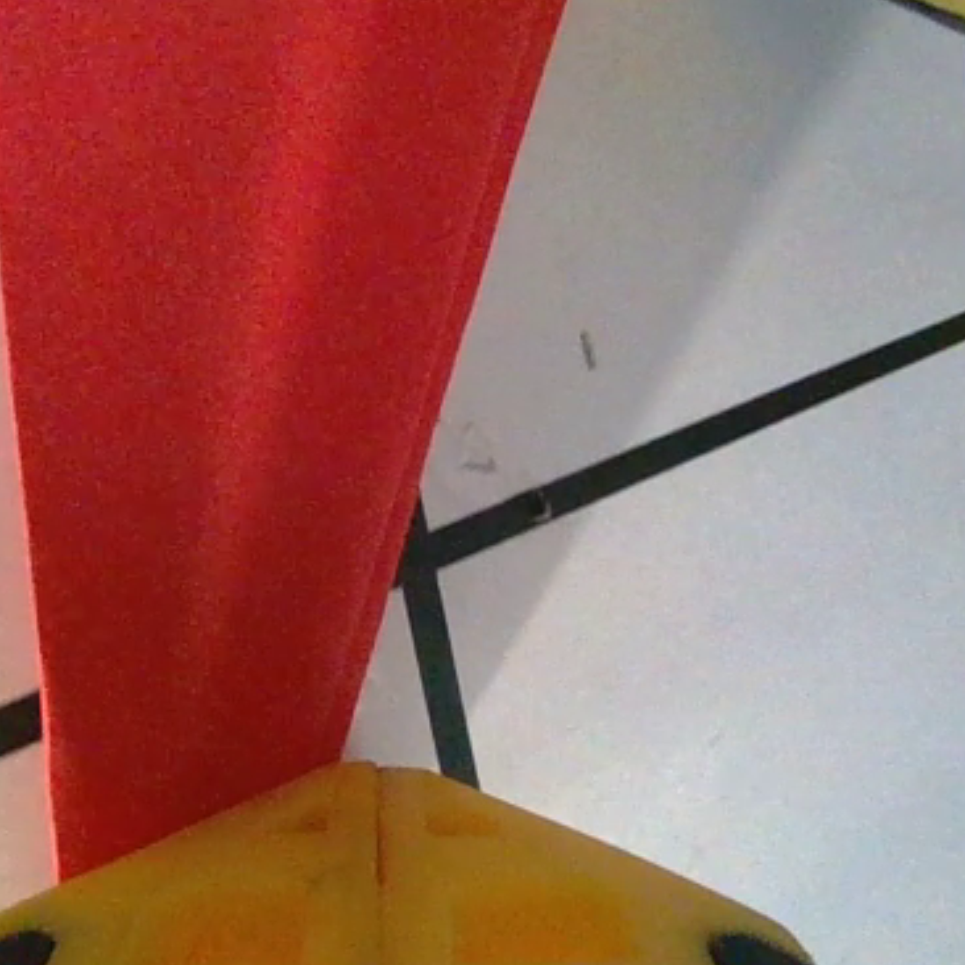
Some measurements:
In the tool frame, what's the up-or-down component of the offset to the part-folded red sheet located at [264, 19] from the tool axis? Answer: To bring the jaws onto the part-folded red sheet vertically in the wrist view, the gripper should travel 6.6 cm up.
From the fingertips, how far forward (along the gripper axis) is the part-folded red sheet? Answer: For the fingertips to be even with the part-folded red sheet, the arm must advance 1.9 cm.
How far should the hand move laterally to line up with the part-folded red sheet? Answer: The left/right displacement of the part-folded red sheet relative to the tool tip is 0.8 cm left.
